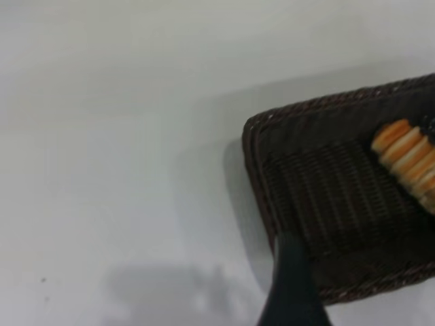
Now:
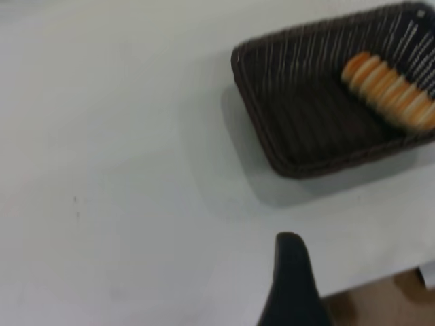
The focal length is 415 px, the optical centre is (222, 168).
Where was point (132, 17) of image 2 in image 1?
[124, 38]
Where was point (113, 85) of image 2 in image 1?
[97, 132]
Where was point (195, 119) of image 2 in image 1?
[193, 183]
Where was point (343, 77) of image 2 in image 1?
[374, 147]
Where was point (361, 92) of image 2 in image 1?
[394, 169]
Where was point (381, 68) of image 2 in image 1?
[422, 146]
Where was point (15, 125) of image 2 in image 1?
out of view
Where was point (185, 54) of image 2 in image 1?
[186, 94]
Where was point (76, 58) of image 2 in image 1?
[52, 90]
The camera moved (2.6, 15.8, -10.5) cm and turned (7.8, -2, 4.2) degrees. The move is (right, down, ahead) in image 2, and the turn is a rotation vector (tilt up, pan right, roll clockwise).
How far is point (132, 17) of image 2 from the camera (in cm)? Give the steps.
In image 1: (124, 38)
Lens distortion: small
Corrected for the turn = (124, 38) rotated by (-7.8, 2, -4.2) degrees = (135, 105)
Disparity in y = 105 - 17 = 88 px
Pixels from centre = 105 - 168 = -63 px
Depth = (focal length × move down - pixels from centre × move ahead) / disparity = (415 × 15.8 - (-63) × (-10.5)) / 88 = (6557 - 661.5) / 88 = 5895.5 / 88 = 67.0 cm
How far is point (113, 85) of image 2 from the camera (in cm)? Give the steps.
In image 1: (97, 132)
Lens distortion: small
Corrected for the turn = (97, 132) rotated by (-7.8, 2, -4.2) degrees = (113, 197)
Disparity in y = 197 - 85 = 112 px
Pixels from centre = 197 - 168 = 29 px
Depth = (focal length × move down - pixels from centre × move ahead) / disparity = (415 × 15.8 - 29 × (-10.5)) / 112 = (6557 - (-304.5)) / 112 = 6861.5 / 112 = 61.3 cm
